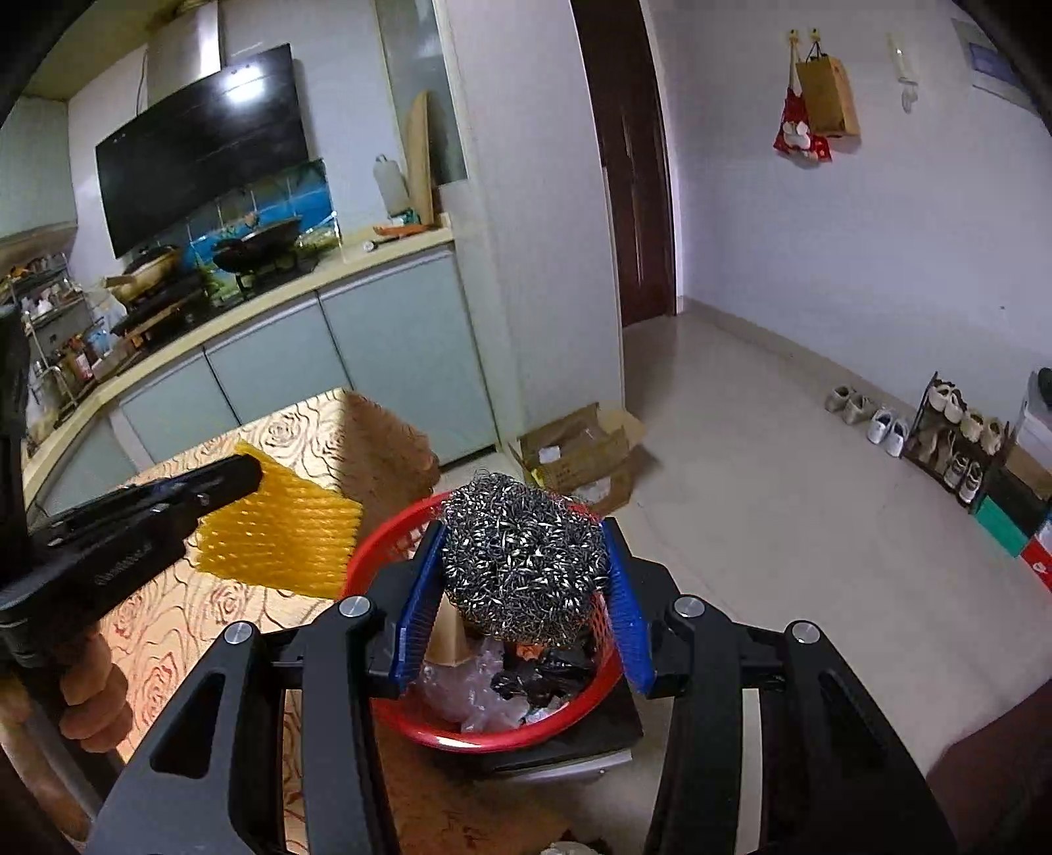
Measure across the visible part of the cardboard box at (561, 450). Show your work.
True size ≈ 30.7 cm
Edge pixels: (519, 441), (630, 466)
Size in pixels = sqrt((630 - 519)^2 + (466 - 441)^2) = 114 px
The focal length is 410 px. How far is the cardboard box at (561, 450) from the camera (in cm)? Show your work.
Distance from the camera = focal length * true size / size in pixels = 410 * 30.7 / 114 = 110.4 cm
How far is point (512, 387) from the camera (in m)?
1.030
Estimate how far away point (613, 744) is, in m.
0.292
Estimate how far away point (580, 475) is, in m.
1.009
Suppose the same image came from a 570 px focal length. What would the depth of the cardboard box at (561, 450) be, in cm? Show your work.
Distance from the camera = focal length * true size / size in pixels = 570 * 30.7 / 114 = 153.5 cm
